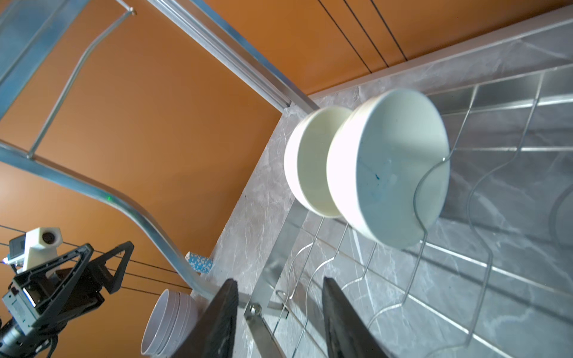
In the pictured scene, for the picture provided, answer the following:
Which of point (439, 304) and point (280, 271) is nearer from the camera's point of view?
point (439, 304)

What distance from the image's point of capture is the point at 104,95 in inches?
19.59

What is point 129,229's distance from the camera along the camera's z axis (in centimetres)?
55.5

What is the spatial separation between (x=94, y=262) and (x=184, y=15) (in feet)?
1.879

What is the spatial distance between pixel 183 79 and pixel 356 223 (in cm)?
61.0

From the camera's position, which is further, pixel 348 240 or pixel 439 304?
pixel 348 240

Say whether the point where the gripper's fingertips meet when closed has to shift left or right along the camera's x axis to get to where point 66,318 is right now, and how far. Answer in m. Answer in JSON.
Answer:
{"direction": "left", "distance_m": 0.292}

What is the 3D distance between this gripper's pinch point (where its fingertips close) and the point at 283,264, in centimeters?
19.3

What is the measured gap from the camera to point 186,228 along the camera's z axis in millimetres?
620

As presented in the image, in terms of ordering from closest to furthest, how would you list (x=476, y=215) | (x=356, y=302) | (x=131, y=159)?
(x=476, y=215) → (x=356, y=302) → (x=131, y=159)

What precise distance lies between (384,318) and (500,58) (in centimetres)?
29.0

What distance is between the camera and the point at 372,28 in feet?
1.116

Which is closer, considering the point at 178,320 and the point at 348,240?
the point at 348,240

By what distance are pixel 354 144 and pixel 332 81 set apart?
432mm

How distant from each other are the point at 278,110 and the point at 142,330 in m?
0.774

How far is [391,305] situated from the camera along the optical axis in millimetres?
198

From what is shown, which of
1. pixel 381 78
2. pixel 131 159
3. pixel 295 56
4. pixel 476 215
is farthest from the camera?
pixel 131 159

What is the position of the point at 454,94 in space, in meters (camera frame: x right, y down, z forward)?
(0.152, -0.065, 0.175)

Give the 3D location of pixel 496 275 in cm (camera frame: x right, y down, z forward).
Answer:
(16.7, 7.2, 15.4)

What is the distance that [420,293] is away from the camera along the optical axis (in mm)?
185

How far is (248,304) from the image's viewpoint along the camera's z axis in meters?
0.256

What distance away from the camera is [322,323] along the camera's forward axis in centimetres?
24.4

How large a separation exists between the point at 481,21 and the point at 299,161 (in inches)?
11.94

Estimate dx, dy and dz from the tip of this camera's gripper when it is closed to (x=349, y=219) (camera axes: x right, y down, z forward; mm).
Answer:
(52, -19, 56)

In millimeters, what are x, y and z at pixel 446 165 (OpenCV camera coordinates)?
(148, -8, 178)

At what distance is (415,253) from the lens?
201mm

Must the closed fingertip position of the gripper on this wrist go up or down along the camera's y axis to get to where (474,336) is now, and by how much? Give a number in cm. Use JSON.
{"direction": "down", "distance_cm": 6.1}
